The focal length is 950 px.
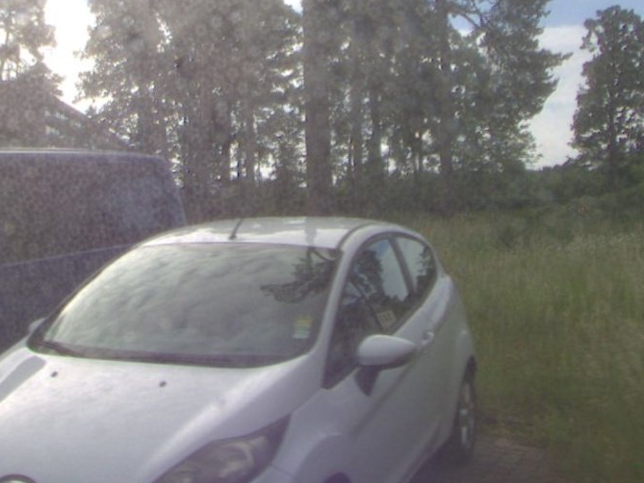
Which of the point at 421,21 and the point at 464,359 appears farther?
the point at 421,21

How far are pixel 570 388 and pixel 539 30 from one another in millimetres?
43180

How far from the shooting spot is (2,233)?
544 cm

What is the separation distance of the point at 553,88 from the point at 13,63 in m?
33.2

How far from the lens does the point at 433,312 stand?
512 centimetres

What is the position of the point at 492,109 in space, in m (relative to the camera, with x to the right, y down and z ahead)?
(7.69, -5.93, 46.11)

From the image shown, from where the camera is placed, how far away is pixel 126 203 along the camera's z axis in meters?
6.71

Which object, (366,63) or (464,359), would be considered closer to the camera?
(464,359)

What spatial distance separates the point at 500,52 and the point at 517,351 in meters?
40.8

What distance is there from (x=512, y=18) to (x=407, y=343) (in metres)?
44.2

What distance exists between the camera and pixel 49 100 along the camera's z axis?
196 feet

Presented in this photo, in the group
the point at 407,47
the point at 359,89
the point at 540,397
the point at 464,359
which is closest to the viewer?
the point at 464,359

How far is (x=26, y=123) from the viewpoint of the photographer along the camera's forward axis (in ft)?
189

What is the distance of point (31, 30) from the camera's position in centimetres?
5900

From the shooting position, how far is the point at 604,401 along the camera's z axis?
21.4ft

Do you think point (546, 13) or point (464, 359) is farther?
point (546, 13)

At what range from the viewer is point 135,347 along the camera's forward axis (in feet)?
13.1

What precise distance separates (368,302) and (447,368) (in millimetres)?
533

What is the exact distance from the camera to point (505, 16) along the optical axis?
160ft

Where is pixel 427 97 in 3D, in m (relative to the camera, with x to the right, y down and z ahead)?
(5.79, -7.89, 55.44)

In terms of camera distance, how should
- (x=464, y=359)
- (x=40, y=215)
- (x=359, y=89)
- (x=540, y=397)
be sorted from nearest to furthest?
1. (x=464, y=359)
2. (x=40, y=215)
3. (x=540, y=397)
4. (x=359, y=89)

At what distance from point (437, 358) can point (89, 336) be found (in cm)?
173

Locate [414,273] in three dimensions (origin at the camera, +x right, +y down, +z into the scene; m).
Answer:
(0.46, 0.16, 5.14)
